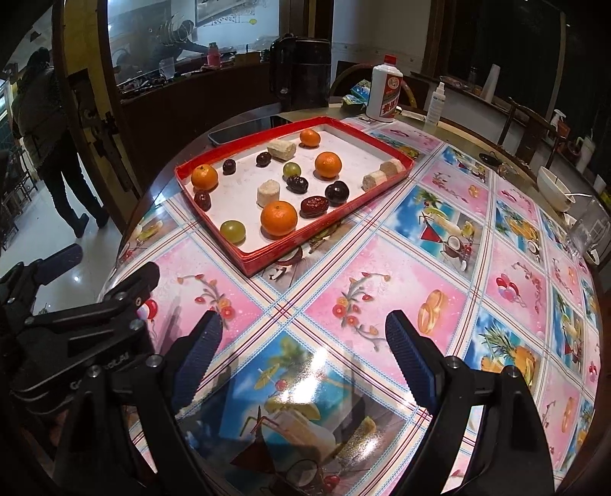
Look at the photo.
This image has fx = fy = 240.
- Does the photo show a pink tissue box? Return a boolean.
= false
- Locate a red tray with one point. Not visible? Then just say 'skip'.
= 244,256
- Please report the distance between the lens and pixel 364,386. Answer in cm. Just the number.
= 15.1
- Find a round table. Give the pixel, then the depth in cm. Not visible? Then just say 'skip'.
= 438,267, 22.6 centimeters
